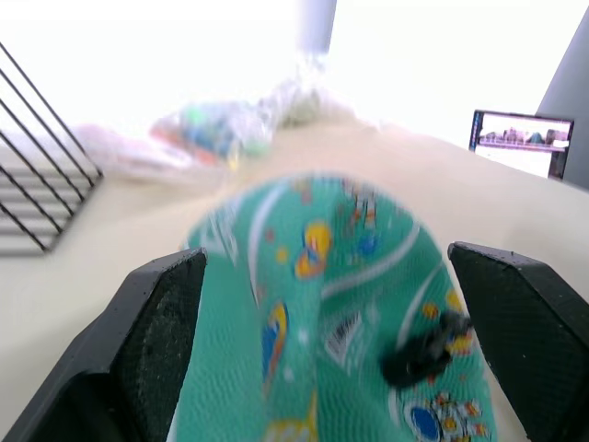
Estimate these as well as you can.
(1) Estimate how far from the lens the spot at (478,248) is. Tell me briefly.
Solution: Depth: 9.5 centimeters.
(2) Say the depth of the spot at (87,211). Tell me briefly.
Solution: 37.6 centimeters from the camera.
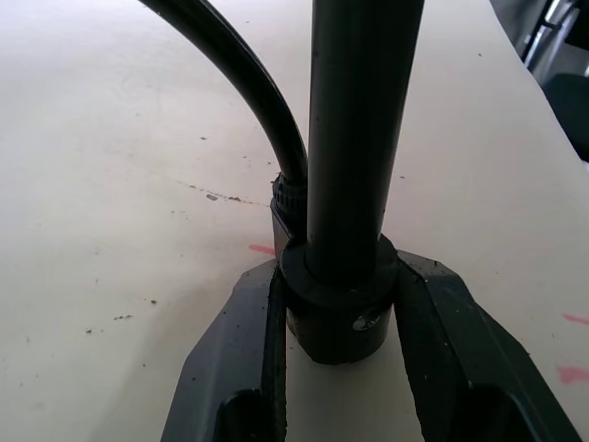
(3) Estimate how far from the lens the spot at (139,347) is. Tell me briefly.
Solution: Depth: 9.9 centimeters.
(4) Say the depth of the spot at (207,43). Tell me briefly.
Solution: 6.9 centimeters from the camera.
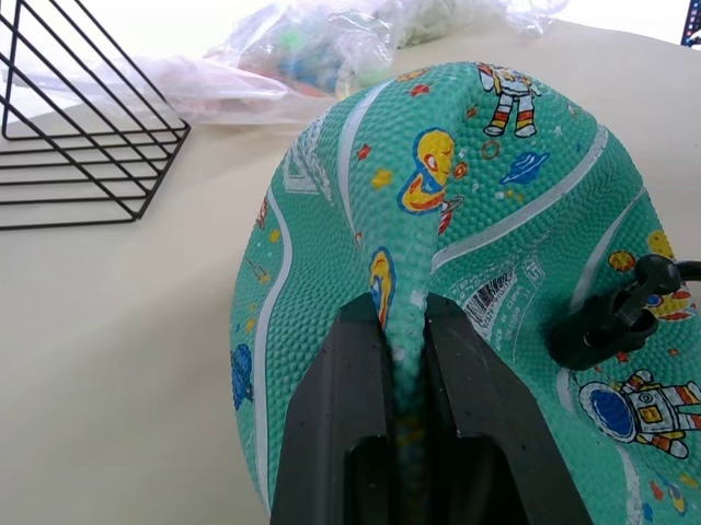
(5) Estimate how far from the lens the spot at (300,315) is. Tell me briefly.
Solution: Depth: 11.4 centimeters.
(6) Say the depth of the spot at (628,348). Tell me briefly.
Solution: 13.7 centimeters from the camera.
